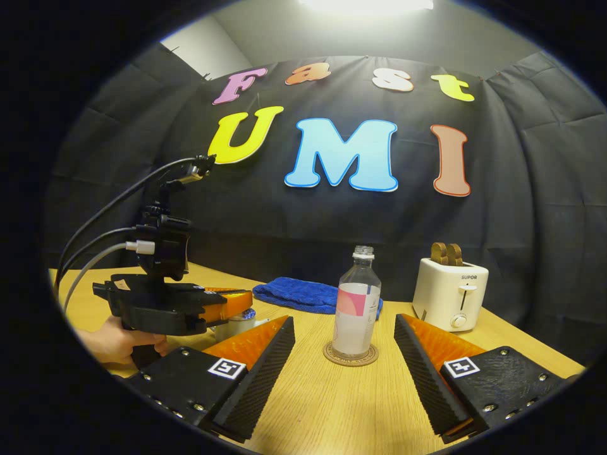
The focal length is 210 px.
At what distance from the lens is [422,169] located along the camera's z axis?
1.631ft

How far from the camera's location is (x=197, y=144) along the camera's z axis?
781 millimetres

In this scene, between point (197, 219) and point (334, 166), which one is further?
point (197, 219)

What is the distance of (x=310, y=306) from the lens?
1.404ft

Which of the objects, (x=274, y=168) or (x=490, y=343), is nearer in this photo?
(x=490, y=343)

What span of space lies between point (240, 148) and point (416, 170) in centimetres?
61.7

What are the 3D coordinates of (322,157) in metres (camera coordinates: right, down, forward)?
(0.051, -0.243, 0.581)

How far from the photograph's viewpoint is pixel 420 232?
0.490 metres

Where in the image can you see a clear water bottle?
(356,309)

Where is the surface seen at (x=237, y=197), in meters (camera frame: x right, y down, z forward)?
(-0.236, -0.118, 0.673)

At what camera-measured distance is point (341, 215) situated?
21.89 inches

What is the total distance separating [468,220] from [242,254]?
2.408 feet

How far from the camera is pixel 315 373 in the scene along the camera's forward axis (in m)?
0.202

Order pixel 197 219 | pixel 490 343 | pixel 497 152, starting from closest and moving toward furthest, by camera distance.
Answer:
pixel 490 343 < pixel 497 152 < pixel 197 219

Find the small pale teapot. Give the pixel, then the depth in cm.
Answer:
[235,327], 24.7 cm

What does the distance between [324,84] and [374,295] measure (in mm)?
878

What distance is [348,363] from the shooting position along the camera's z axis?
0.219 m

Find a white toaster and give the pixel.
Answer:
(451,294)

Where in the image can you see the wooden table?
[330, 404]

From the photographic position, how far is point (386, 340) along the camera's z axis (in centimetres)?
28.5

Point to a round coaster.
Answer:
(359, 362)

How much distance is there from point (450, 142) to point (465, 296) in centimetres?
55.5
